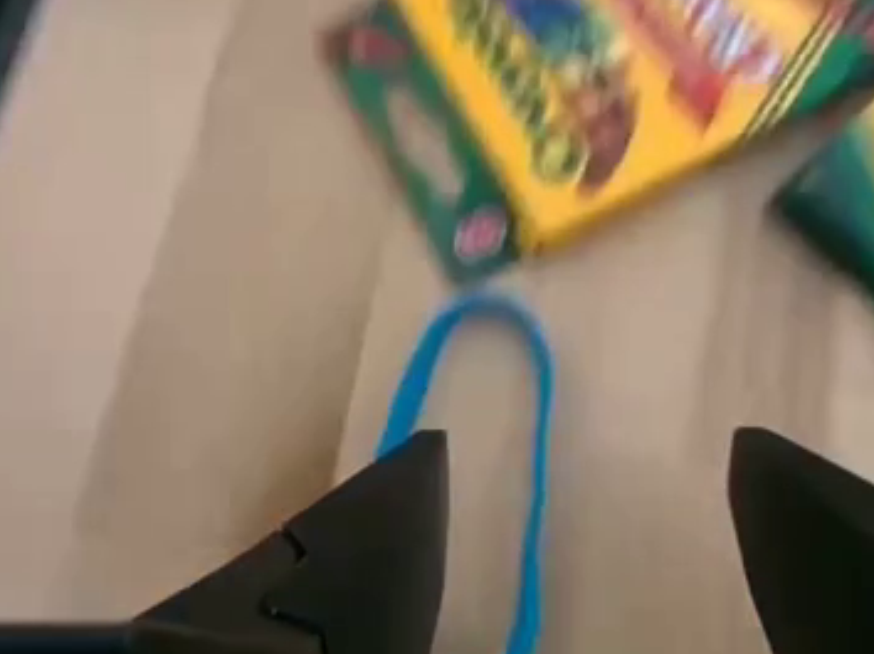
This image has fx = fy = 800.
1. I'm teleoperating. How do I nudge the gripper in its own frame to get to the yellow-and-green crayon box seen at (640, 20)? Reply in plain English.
The move is 1.7 cm right, 5.7 cm up and 8.5 cm forward.
